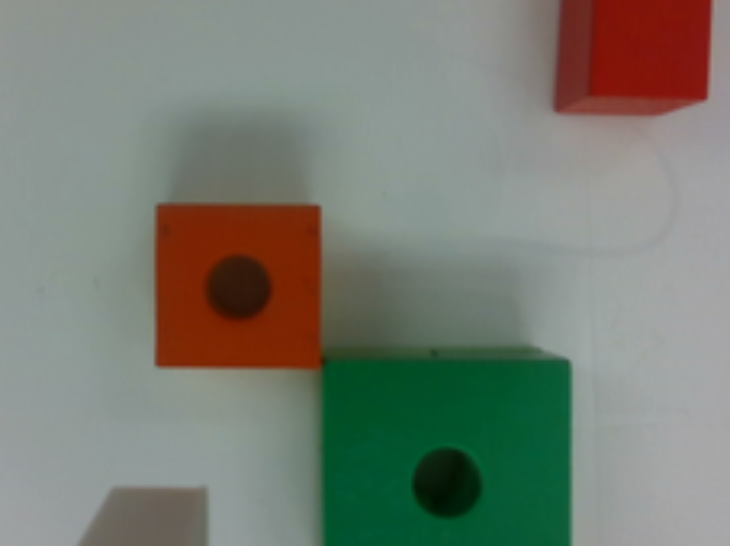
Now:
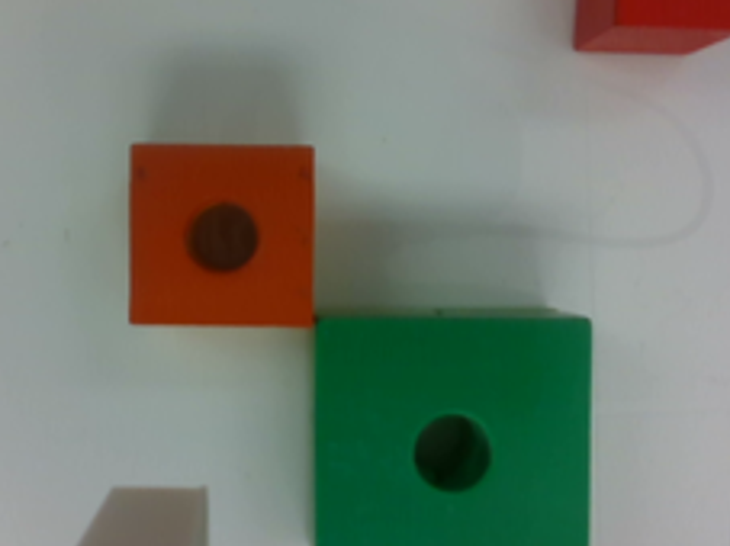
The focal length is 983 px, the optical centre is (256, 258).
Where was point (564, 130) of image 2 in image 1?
[547, 184]
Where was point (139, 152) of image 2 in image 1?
[164, 211]
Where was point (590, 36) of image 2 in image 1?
[569, 101]
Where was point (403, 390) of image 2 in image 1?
[402, 425]
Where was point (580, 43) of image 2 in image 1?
[560, 106]
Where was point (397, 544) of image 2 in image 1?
out of view
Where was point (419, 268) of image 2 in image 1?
[417, 311]
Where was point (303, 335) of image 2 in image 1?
[312, 376]
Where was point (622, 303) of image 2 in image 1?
[602, 342]
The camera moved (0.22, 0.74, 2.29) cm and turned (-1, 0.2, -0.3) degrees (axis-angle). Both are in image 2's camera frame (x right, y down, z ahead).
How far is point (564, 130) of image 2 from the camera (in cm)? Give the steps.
Same point in image 1: (547, 184)
Lens distortion: small
Corrected for the turn = (547, 184) rotated by (1, -0.2, 0.3) degrees = (544, 168)
Shift in y = 168 − 130 = 38 px
Pixels from centre = 168 − 258 = -90 px
Depth = (focal length × move down − pixels from centre × move ahead) / shift = (983 × 0.74 − (-90) × 2.29) / 38 = (727.42 − (-206.1)) / 38 = 933.52 / 38 = 24.6 cm
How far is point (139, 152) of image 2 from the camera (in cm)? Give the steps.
Same point in image 1: (164, 211)
Lens distortion: small
Corrected for the turn = (164, 211) rotated by (1, -0.2, 0.3) degrees = (161, 193)
Shift in y = 193 − 152 = 41 px
Pixels from centre = 193 − 258 = -65 px
Depth = (focal length × move down − pixels from centre × move ahead) / shift = (983 × 0.74 − (-65) × 2.29) / 41 = (727.42 − (-148.85)) / 41 = 876.27 / 41 = 21.4 cm
